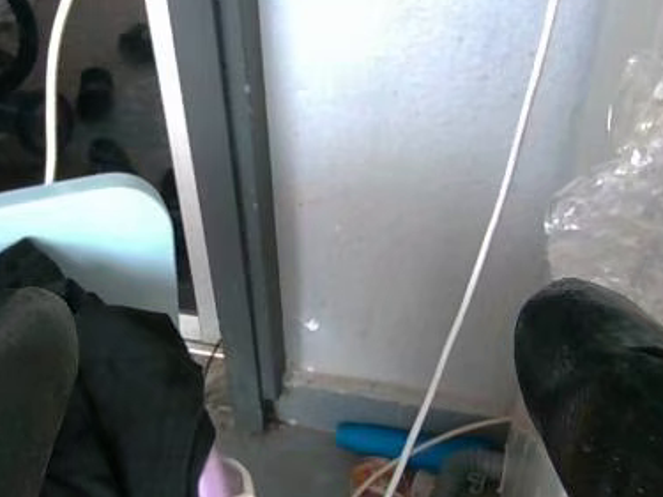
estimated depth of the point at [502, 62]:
764 millimeters
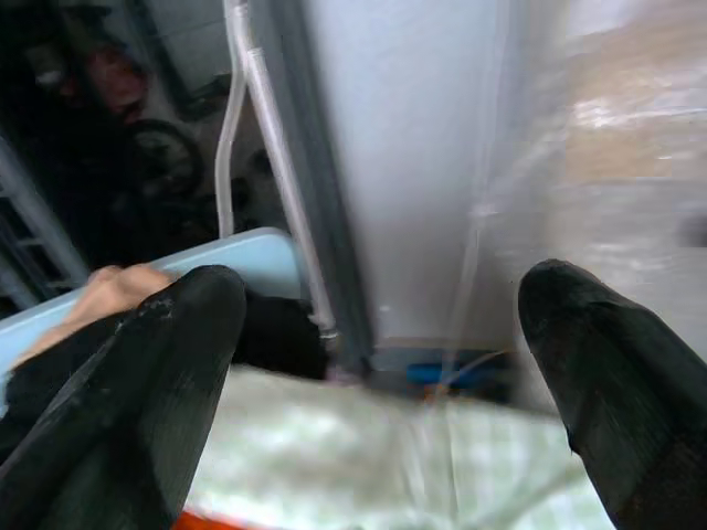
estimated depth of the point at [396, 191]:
902 millimeters
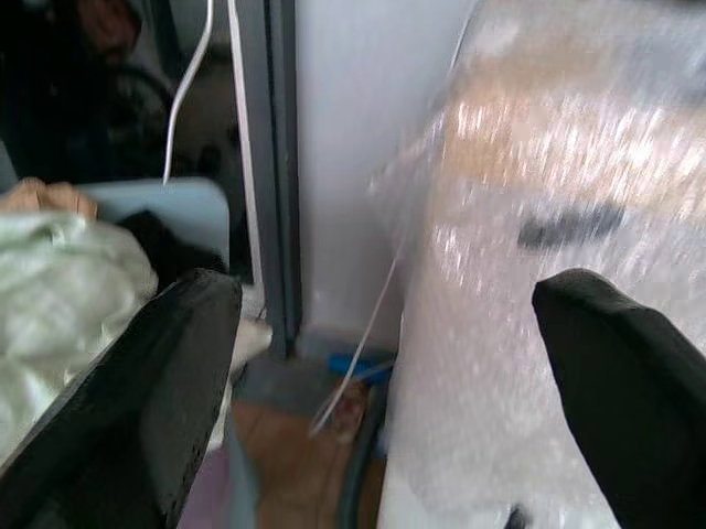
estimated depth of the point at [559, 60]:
258 millimeters
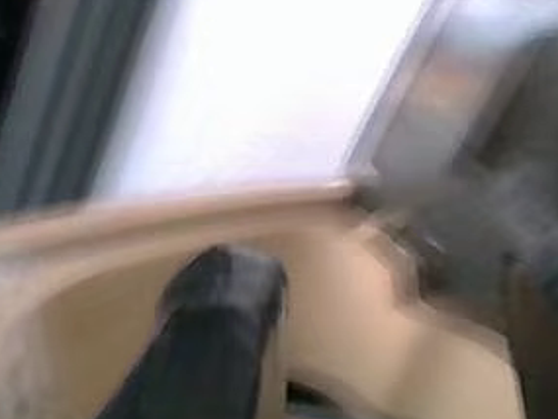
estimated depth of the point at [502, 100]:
410 millimeters
